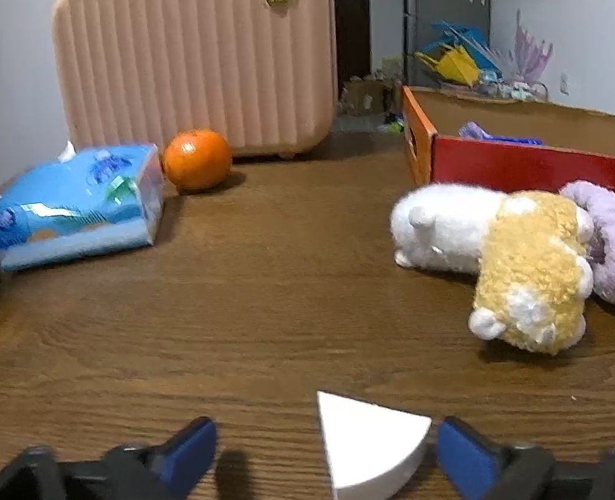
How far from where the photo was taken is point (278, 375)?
7.90 inches

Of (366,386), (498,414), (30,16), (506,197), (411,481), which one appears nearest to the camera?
(411,481)

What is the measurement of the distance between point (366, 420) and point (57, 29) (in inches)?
19.74

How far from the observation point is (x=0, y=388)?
0.199m

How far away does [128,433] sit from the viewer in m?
0.173

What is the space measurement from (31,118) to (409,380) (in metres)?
3.331

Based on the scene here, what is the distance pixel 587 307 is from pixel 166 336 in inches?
9.71

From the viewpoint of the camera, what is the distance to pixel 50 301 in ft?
0.891

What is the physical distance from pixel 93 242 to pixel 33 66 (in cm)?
304.3

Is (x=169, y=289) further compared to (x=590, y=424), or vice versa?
(x=169, y=289)

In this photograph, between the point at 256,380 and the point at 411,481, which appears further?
the point at 256,380

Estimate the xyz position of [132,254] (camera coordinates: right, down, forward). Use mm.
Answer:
(-131, 0, 318)

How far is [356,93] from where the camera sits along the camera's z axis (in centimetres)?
405.1

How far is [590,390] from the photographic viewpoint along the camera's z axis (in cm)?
17.3

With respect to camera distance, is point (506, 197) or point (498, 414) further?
point (506, 197)

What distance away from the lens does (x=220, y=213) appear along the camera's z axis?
1.208ft

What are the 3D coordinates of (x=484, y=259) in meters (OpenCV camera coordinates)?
(0.088, 0.003, 0.212)

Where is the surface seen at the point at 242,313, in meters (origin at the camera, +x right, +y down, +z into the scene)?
(-0.036, 0.035, 0.245)

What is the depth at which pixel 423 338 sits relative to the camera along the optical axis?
0.712 feet

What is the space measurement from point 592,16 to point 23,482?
1.922 m

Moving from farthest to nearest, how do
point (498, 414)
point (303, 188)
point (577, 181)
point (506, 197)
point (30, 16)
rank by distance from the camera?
point (30, 16) → point (303, 188) → point (577, 181) → point (506, 197) → point (498, 414)

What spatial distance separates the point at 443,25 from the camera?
93.36 inches

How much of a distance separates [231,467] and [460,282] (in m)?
0.172
